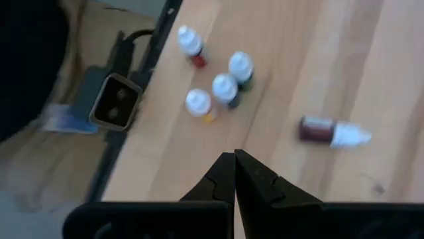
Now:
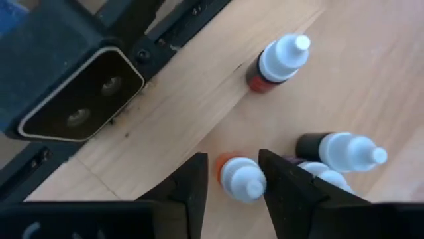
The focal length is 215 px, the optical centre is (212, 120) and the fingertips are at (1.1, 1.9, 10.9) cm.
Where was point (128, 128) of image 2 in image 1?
[143, 118]
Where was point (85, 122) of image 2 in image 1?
[118, 116]
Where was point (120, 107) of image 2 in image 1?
[133, 106]
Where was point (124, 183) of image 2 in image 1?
[151, 148]
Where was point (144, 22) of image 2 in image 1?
[126, 63]
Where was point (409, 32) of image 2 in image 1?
out of view
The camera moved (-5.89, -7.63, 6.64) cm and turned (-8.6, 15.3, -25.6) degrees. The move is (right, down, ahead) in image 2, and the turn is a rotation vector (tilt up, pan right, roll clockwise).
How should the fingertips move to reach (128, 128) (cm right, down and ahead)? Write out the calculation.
Match in image 1: (143, 118)
Lens distortion: small
Without the rotation = (143, 118) rotated by (8.6, -15.3, 25.6) degrees = (88, 35)
Disparity in y = 35 − 128 = -93 px
Pixels from centre = 35 − 120 = -85 px
Depth = (focal length × move down − pixels from centre × move ahead) / disparity = (215 × (-7.63) − (-85) × 6.64) / (-93) = (-1640.45 − (-564.4)) / (-93) = -1076.05 / (-93) = 11.6 cm
Right of the camera = (x − centre x) × depth / focal length = (128 − 212) × 11.6 / 215 = -4.5 cm
Down from the camera = (y − centre y) × depth / focal length = (128 − 120) × 11.6 / 215 = 0.4 cm
From the fingertips = (right, down, depth) − fingertips = (-4.5, 0.4, 11.6) − (1.1, 1.9, 10.9) = (-5.6, -1.5, 0.7) cm
Between the fingers? no
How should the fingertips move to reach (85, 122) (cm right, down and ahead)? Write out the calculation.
Match in image 1: (118, 116)
Lens distortion: small
Without the rotation = (118, 116) rotated by (8.6, -15.3, 25.6) degrees = (58, 17)
Disparity in y = 17 − 122 = -105 px
Pixels from centre = 17 − 120 = -103 px
Depth = (focal length × move down − pixels from centre × move ahead) / disparity = (215 × (-7.63) − (-103) × 6.64) / (-105) = (-1640.45 − (-683.92)) / (-105) = -956.53 / (-105) = 9.1 cm
Right of the camera = (x − centre x) × depth / focal length = (85 − 212) × 9.1 / 215 = -5.4 cm
Down from the camera = (y − centre y) × depth / focal length = (122 − 120) × 9.1 / 215 = 0.1 cm
From the fingertips = (right, down, depth) − fingertips = (-5.4, 0.1, 9.1) − (1.1, 1.9, 10.9) = (-6.5, -1.8, -1.8) cm
Between the fingers? no
